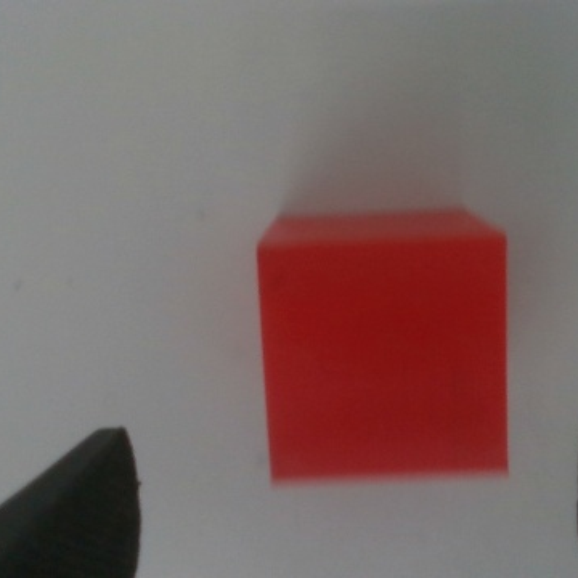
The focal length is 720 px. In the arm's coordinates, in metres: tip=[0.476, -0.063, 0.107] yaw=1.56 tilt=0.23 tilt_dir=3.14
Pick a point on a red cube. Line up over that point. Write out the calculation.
Red cube: pixel (386, 349)
Spot straight below the gripper: (368, 416)
Offset right in the image ≈ 0.004 m
Offset up in the image ≈ 0.014 m
Image right, in the arm's axes = (cos(yaw), sin(yaw)) = (cos(1.56), sin(1.56)) = (0.011, 1.000)
Image up, in the arm's axes = (-sin(yaw), cos(yaw)) = (-1.000, 0.011)
Move = offset right * image right + offset up * image up = 0.004 * (0.011, 1.000) + 0.014 * (-1.000, 0.011) = (-0.014, 0.004) m
New position = tip + move = (0.476, -0.063) + (-0.014, 0.004) = (0.462, -0.059) m
Length of the move = sqrt((-0.014)^2 + 0.004^2) = 0.015 m
Lined up already (within 0.02 m)? 0.015 < 0.02, so yes
